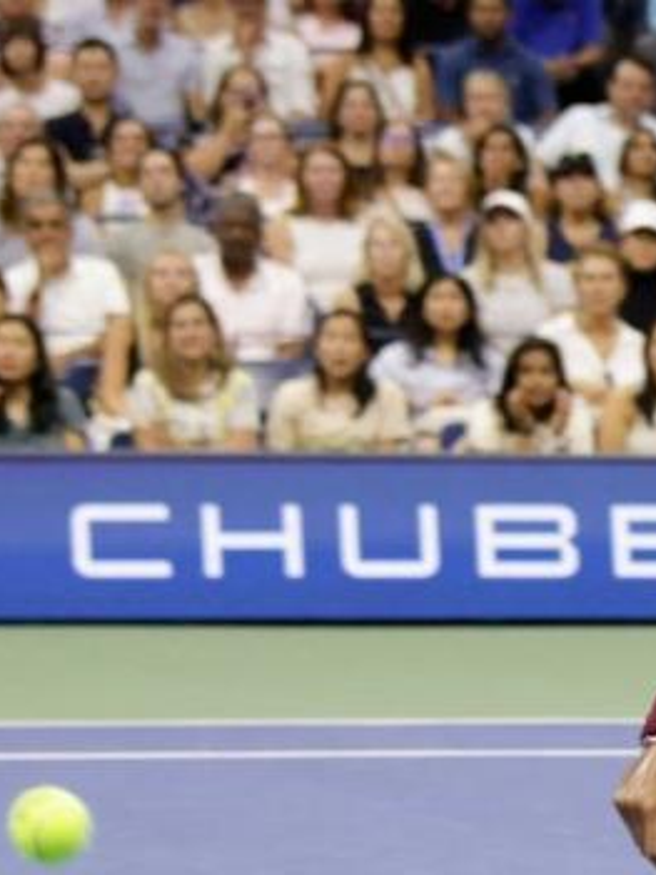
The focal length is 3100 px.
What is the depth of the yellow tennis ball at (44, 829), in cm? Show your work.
Endpoints: (6, 824), (93, 824)
Physical span ≈ 18.8 cm
Span in pixels = 93 − 6 = 87 px
Distance = focal length × physical span ÷ span in pixels = 3100 × 18.8 ÷ 87 = 669.9 cm
